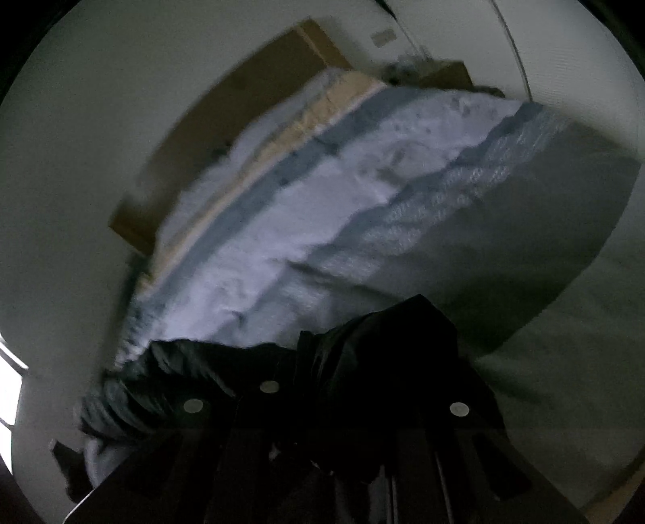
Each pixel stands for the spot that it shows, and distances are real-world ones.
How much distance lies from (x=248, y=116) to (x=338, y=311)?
131.2cm

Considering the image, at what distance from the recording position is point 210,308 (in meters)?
0.519

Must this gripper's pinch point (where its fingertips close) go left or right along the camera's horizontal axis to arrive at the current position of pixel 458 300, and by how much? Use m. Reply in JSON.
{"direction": "right", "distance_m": 0.121}

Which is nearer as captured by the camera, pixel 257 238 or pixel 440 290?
pixel 440 290

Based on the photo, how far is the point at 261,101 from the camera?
1077 millimetres

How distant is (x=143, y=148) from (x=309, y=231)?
4.755ft

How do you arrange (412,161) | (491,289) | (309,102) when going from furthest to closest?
(309,102) > (412,161) > (491,289)

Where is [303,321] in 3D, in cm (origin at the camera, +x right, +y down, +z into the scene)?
(-3.4, 6.1, 31.8)

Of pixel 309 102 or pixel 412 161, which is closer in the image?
pixel 412 161

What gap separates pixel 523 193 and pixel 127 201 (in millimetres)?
1925

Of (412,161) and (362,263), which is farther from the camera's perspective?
(412,161)

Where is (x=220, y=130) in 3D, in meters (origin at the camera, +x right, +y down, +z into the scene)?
(-0.611, -0.811, 1.127)

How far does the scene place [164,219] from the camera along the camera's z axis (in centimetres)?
136.5

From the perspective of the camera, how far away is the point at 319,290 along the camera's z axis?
0.330 m

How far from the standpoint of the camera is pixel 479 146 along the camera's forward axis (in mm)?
296

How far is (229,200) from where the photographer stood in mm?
921

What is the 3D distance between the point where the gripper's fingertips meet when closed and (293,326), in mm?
205

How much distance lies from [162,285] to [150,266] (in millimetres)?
479

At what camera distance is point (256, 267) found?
482 mm

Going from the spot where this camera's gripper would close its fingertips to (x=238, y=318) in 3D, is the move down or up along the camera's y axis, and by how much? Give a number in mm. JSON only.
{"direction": "down", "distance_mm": 43}

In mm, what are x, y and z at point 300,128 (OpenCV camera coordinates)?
(-124, -612, 909)

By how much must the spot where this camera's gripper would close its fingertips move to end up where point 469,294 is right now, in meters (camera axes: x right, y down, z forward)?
(0.131, -0.018, 0.078)

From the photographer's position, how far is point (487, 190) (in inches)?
9.89

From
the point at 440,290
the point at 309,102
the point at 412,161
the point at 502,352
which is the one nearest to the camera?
the point at 502,352

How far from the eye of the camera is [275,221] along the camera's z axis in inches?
21.46

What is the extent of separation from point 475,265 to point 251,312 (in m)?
0.347

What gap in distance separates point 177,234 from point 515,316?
1423 millimetres
